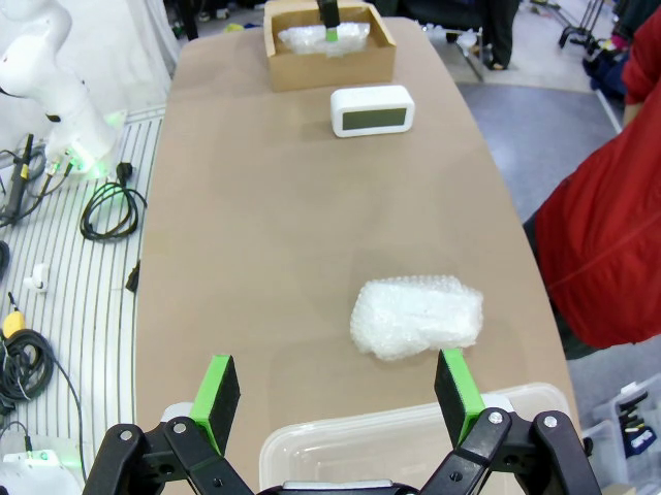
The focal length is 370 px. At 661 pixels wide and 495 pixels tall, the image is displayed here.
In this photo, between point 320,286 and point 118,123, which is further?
point 118,123

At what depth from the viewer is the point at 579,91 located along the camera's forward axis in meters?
2.15

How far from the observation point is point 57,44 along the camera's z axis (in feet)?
1.67

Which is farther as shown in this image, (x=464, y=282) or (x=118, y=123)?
(x=118, y=123)

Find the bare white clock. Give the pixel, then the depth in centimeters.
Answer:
(371, 111), 58.3 centimeters

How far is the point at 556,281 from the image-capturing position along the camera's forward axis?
25.38 inches

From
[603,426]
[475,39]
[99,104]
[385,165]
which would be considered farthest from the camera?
[475,39]

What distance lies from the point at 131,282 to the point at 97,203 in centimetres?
23.5

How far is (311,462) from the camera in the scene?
0.41 m

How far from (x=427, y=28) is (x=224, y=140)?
2.45m

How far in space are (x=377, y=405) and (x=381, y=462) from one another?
7.2 centimetres

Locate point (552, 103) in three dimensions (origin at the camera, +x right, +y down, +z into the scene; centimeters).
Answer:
(145.2, -99.2, 204.7)

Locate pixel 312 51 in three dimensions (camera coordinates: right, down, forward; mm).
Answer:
(-38, -403, 672)

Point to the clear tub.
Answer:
(413, 429)

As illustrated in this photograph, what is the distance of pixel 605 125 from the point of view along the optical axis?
1995 millimetres

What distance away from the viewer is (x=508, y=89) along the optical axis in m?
2.08

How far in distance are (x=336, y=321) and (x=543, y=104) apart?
7.609 ft

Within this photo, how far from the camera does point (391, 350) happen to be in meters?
0.40

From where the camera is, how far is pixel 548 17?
271.7 cm
